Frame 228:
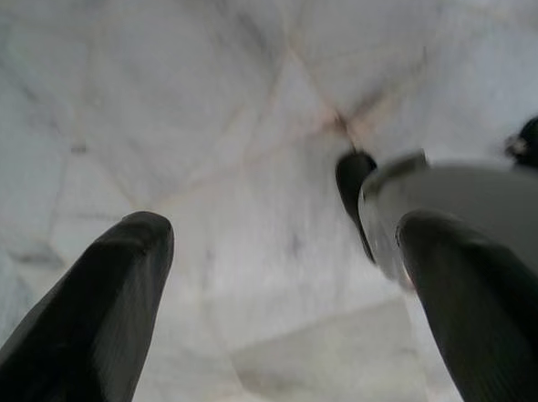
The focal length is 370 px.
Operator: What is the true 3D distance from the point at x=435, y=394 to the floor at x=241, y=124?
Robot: ~58 centimeters
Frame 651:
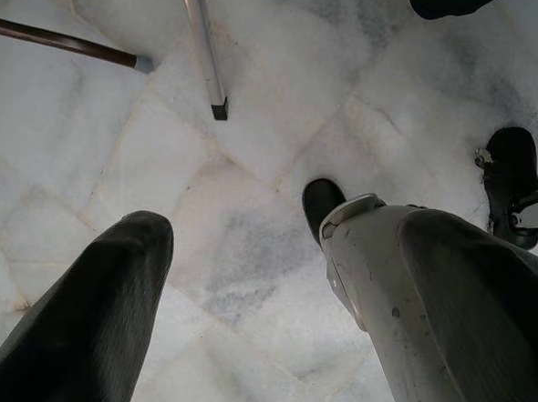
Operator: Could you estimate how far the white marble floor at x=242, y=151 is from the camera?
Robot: ~61 centimeters
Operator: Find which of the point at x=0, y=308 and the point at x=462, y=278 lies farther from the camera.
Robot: the point at x=0, y=308
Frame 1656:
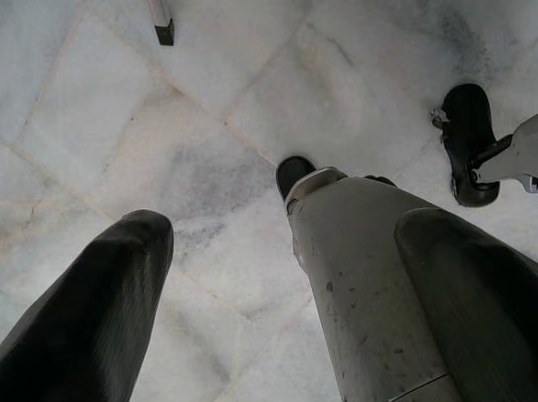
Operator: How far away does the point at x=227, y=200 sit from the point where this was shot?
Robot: ~61 centimeters
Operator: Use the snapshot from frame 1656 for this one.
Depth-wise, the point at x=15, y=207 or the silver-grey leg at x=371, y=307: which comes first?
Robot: the silver-grey leg at x=371, y=307
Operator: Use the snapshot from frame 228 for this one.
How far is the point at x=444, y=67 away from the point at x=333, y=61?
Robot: ~16 centimeters
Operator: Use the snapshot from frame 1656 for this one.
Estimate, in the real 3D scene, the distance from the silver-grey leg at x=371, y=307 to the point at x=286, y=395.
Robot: ~67 centimeters
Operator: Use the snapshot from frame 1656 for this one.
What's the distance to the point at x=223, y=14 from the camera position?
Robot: ~55 centimeters
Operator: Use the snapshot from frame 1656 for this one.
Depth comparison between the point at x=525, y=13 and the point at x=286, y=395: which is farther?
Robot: the point at x=286, y=395
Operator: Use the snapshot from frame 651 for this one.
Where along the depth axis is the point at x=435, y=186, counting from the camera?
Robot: ~60 centimeters
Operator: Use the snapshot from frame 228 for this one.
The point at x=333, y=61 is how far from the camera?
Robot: ~57 centimeters
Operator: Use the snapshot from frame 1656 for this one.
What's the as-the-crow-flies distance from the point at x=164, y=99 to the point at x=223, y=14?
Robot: ~16 centimeters
